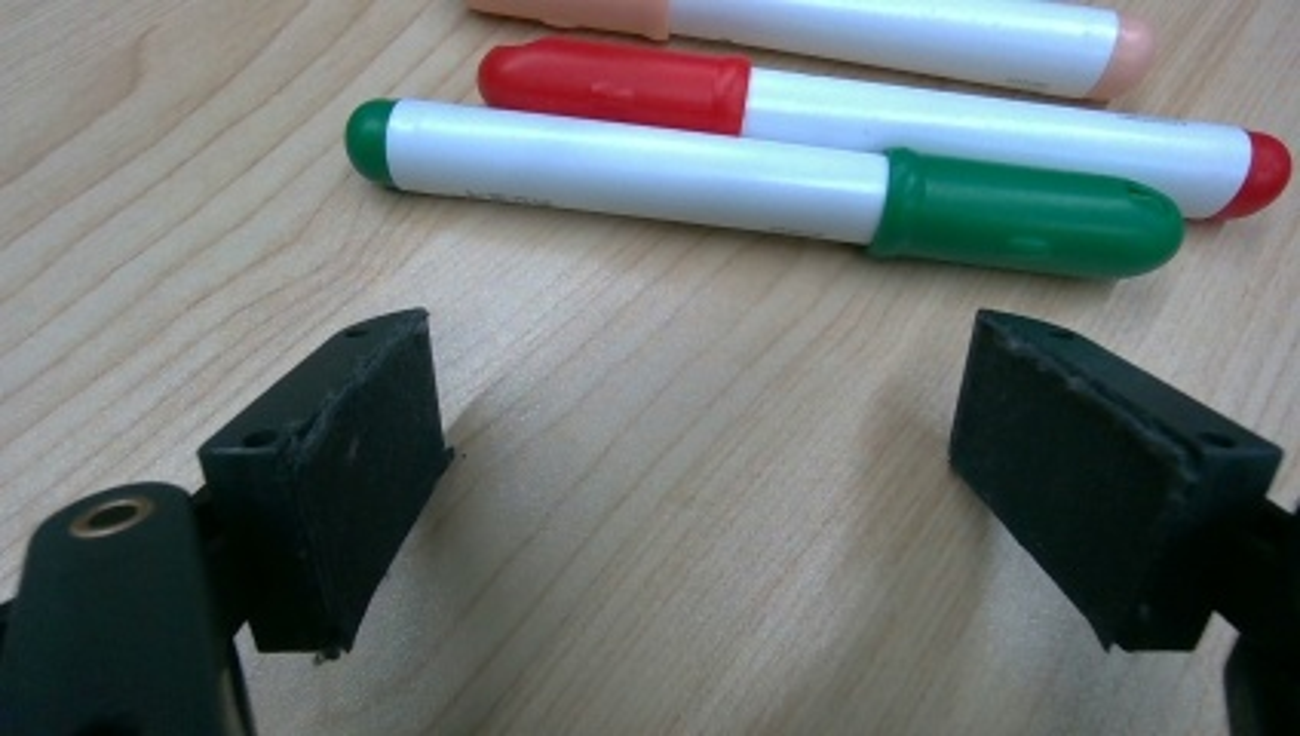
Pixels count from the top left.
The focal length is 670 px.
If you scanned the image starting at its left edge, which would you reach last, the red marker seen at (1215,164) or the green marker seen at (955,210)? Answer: the red marker
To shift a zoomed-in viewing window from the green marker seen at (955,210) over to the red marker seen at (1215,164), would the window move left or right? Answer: right
